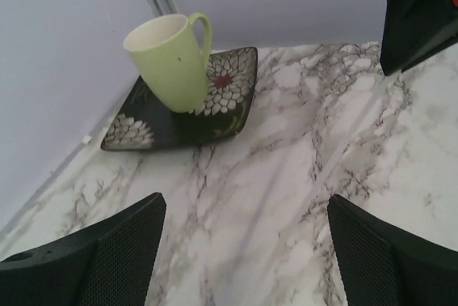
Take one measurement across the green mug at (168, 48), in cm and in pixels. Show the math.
Actual size ~ 11.6 cm
Edges: (168, 14), (168, 108)
Apparent size = 108 - 14 = 94 px
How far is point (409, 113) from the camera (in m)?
0.336
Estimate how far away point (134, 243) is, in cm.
11.3
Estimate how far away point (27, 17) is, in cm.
41.3
